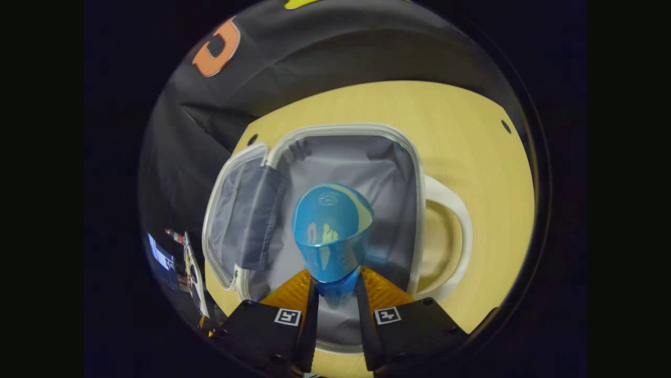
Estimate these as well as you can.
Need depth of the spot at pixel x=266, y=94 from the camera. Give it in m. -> I'd say 0.469 m.
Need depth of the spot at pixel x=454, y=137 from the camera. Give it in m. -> I'd say 0.264 m.
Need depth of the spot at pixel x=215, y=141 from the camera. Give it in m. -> I'd say 0.538 m.
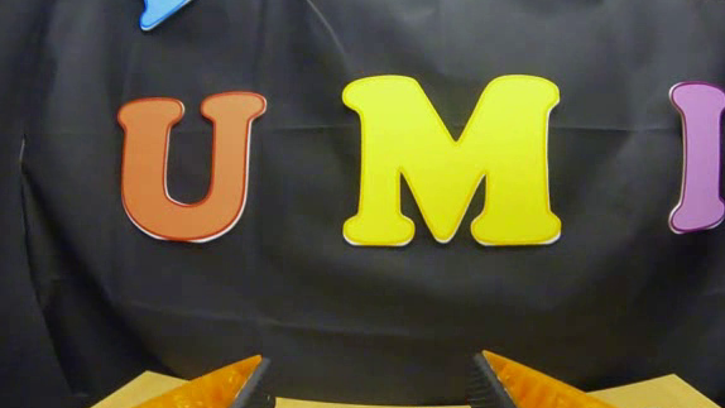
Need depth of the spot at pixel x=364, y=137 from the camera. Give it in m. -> I'd say 0.588 m.
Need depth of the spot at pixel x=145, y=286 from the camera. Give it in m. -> I'd say 0.643 m.
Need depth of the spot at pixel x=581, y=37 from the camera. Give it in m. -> I'd say 0.543 m.
